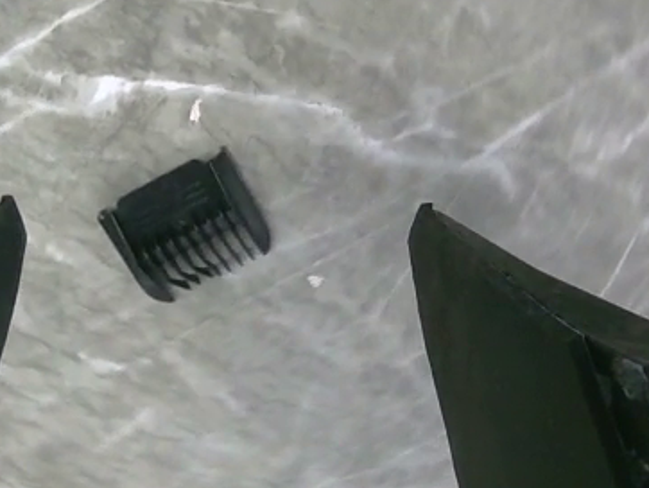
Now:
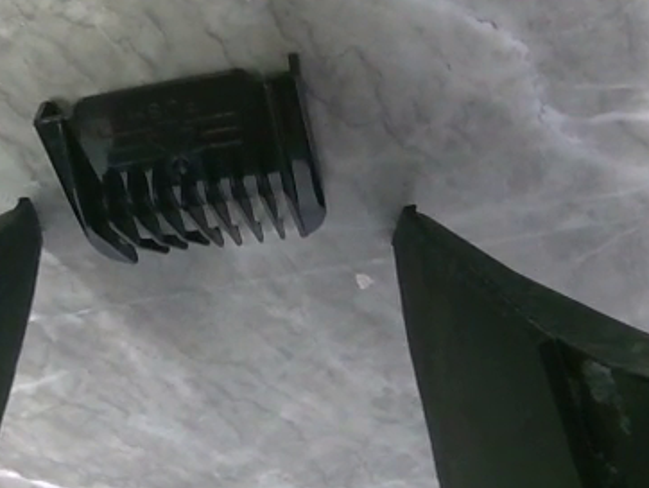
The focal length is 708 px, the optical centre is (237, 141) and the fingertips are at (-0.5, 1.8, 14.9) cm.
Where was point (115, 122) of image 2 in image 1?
[139, 205]
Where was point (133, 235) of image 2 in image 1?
[167, 278]
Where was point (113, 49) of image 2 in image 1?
[131, 171]
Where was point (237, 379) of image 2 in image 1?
[263, 383]
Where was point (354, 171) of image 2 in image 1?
[279, 207]
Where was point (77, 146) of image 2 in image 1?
[124, 225]
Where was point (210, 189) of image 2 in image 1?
[200, 231]
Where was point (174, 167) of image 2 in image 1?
[177, 222]
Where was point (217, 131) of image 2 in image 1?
[193, 195]
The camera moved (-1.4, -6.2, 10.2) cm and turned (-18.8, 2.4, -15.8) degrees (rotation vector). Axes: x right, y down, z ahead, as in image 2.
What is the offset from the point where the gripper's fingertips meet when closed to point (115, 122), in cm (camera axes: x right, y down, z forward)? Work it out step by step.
Same point in image 1: (139, 205)
Lens distortion: small
Corrected for the turn = (139, 205) rotated by (18.8, -2.4, 15.8) degrees = (124, -63)
Parallax in y = -63 - 122 = -185 px
Pixels from centre = -63 - 141 = -204 px
Depth = (focal length * move down - pixels from centre * move ahead) / parallax = (708 * (-6.2) - (-204) * 10.2) / (-185) = (-4389.6 - (-2080.8)) / (-185) = -2308.8 / (-185) = 12.5 cm
Right of the camera = (x - centre x) * depth / focal length = (115 - 237) * 12.5 / 708 = -2.2 cm
Down from the camera = (y - centre y) * depth / focal length = (122 - 141) * 12.5 / 708 = -0.3 cm
From the fingertips = (right, down, depth) - fingertips = (-2.2, -0.3, 12.5) - (-0.5, 1.8, 14.9) = (-1.7, -2.1, -2.4) cm
Between the fingers? no
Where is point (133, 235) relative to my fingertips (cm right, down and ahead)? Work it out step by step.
Same point in image 1: (167, 278)
Lens distortion: small
Corrected for the turn = (167, 278) rotated by (18.8, -2.4, 15.8) degrees = (135, 18)
Parallax in y = 18 - 235 = -217 px
Pixels from centre = 18 - 141 = -123 px
Depth = (focal length * move down - pixels from centre * move ahead) / parallax = (708 * (-6.2) - (-123) * 10.2) / (-217) = (-4389.6 - (-1254.6)) / (-217) = -3135 / (-217) = 14.4 cm
Right of the camera = (x - centre x) * depth / focal length = (133 - 237) * 14.4 / 708 = -2.1 cm
Down from the camera = (y - centre y) * depth / focal length = (235 - 141) * 14.4 / 708 = 1.9 cm
From the fingertips = (right, down, depth) - fingertips = (-2.1, 1.9, 14.4) - (-0.5, 1.8, 14.9) = (-1.6, 0.1, -0.5) cm
Between the fingers? yes
